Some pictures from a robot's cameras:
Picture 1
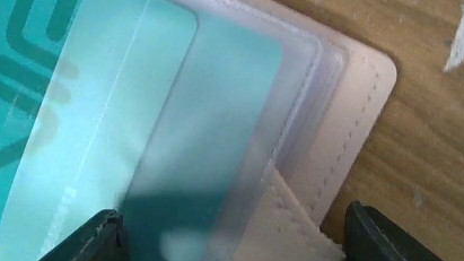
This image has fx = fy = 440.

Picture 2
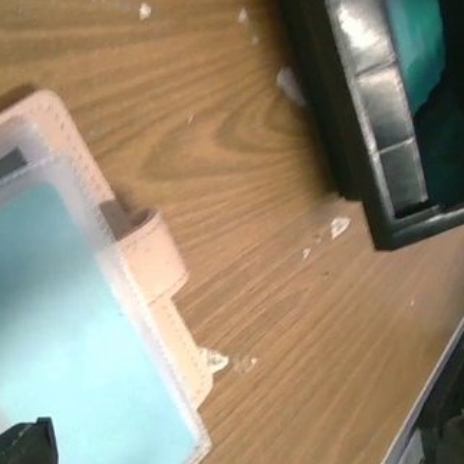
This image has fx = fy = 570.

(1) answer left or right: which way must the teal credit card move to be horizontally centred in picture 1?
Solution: right
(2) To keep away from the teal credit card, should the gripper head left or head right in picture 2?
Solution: right
